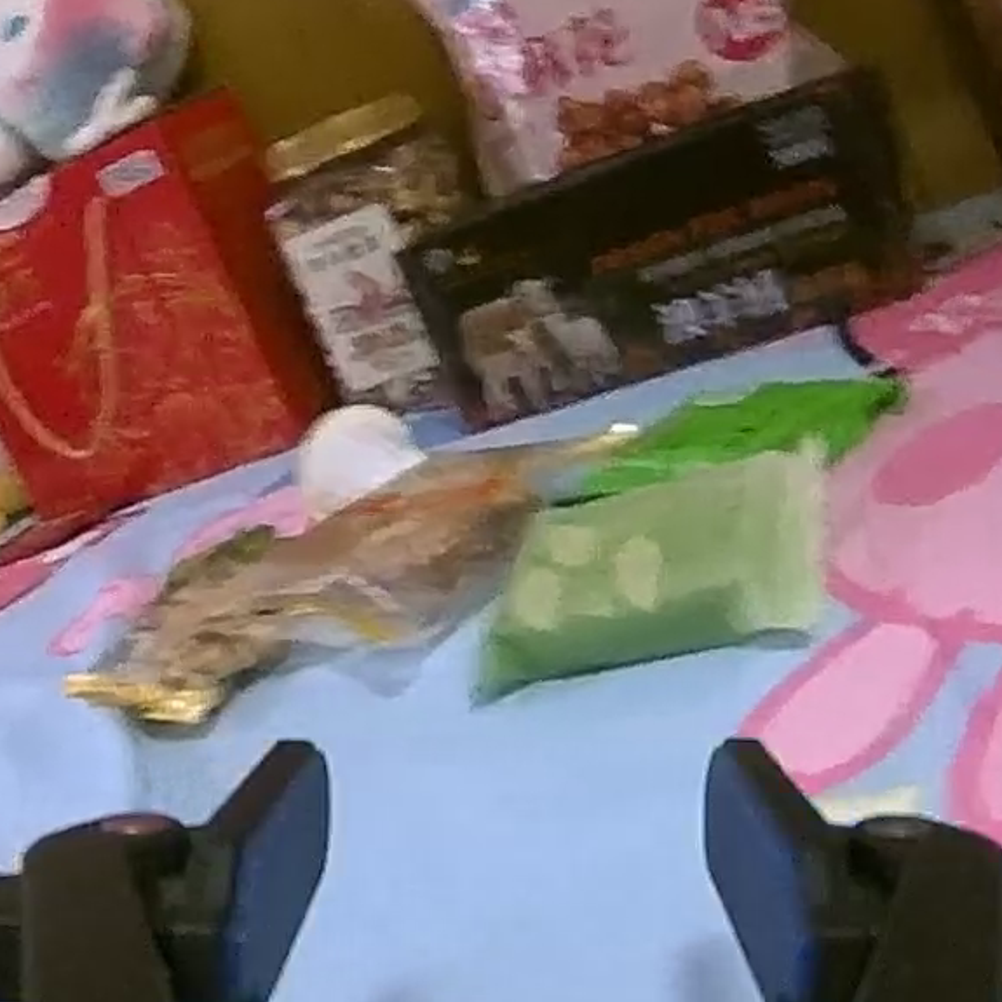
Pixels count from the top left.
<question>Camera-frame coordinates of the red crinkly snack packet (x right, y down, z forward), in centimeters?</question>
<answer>(6.1, -22.4, 61.6)</answer>
